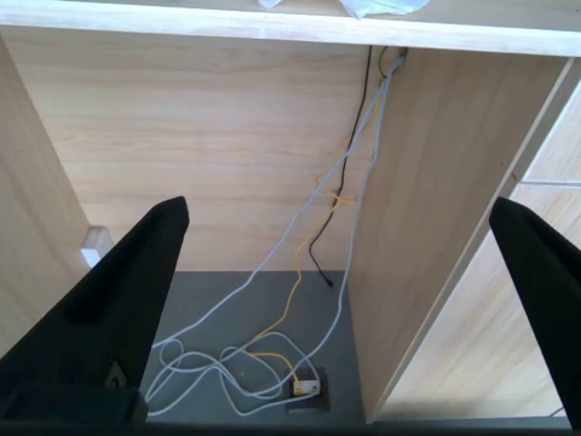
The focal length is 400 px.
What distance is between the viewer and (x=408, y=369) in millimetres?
707

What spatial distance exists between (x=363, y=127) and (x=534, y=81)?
0.534m

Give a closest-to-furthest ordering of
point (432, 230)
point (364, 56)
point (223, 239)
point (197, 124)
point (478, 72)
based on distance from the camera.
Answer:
point (478, 72)
point (432, 230)
point (364, 56)
point (197, 124)
point (223, 239)

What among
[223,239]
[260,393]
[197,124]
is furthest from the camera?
[223,239]

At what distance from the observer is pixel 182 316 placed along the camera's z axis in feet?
3.864

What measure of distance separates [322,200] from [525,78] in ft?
2.297

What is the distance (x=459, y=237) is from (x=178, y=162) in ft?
2.257

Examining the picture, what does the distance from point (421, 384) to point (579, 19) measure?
648 millimetres

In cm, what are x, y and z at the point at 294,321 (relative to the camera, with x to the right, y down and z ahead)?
(1.6, 29.7, 115.9)

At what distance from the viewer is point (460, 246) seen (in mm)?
511

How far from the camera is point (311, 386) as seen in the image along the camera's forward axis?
1042 millimetres

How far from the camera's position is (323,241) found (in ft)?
3.844

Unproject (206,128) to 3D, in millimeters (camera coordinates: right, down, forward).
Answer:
(-181, -194, 915)

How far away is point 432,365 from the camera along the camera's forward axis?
68.4cm

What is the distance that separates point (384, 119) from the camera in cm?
84.3

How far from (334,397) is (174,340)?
18.00 inches

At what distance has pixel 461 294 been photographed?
1.739 feet

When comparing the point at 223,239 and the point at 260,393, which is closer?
the point at 260,393

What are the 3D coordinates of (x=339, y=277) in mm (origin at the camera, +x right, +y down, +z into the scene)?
(155, 187, 1245)

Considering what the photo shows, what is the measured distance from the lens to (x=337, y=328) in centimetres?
114.6

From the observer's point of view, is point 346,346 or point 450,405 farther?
point 346,346

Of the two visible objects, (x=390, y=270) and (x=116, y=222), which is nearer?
(x=390, y=270)

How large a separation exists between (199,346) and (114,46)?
0.752 meters
